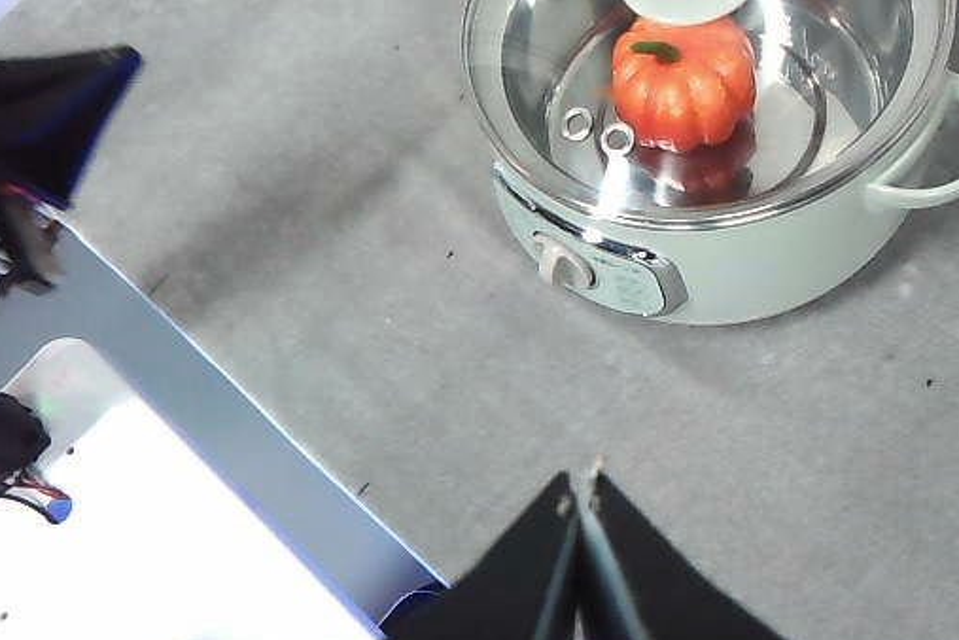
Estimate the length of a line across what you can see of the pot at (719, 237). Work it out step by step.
True size ≈ 22.4 cm
Edge pixels: (490, 141), (954, 24)
Size in pixels = √((954 - 490)² + (141 - 24)²) = 479 px
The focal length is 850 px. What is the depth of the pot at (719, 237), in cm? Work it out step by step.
Depth = focal length · true size / size in pixels = 850 · 22.4 / 479 = 39.7 cm
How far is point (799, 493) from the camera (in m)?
0.462
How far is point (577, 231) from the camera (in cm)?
41.3
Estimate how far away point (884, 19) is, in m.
0.446
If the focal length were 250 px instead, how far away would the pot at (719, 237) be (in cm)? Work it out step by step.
Depth = focal length · true size / size in pixels = 250 · 22.4 / 479 = 11.7 cm
